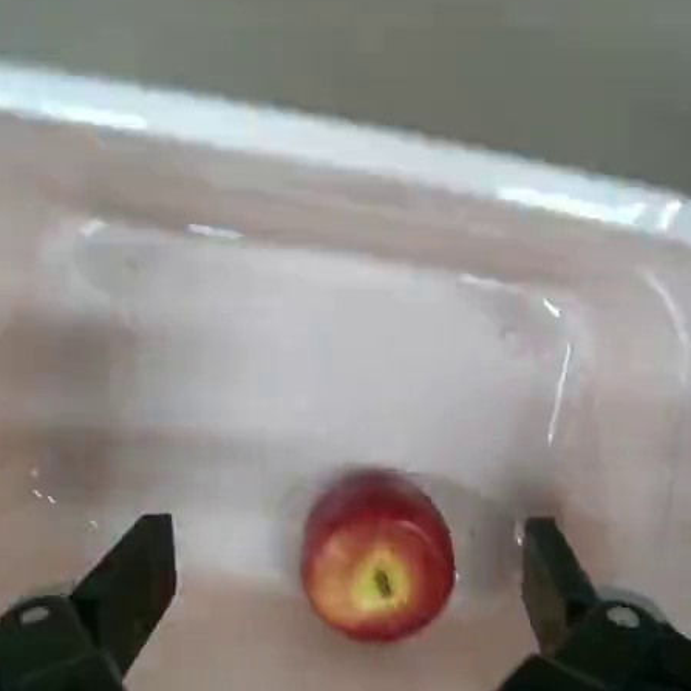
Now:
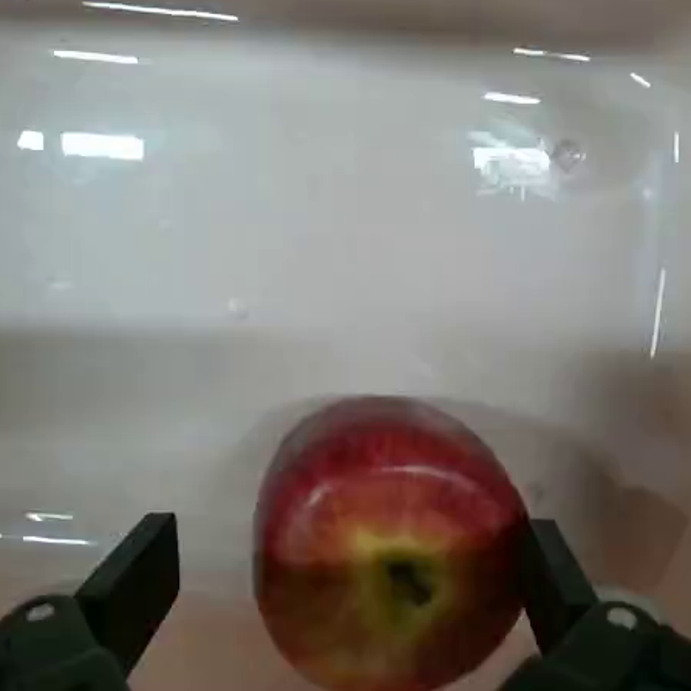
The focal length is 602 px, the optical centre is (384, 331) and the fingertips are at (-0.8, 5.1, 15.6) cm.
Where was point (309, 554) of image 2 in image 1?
[328, 564]
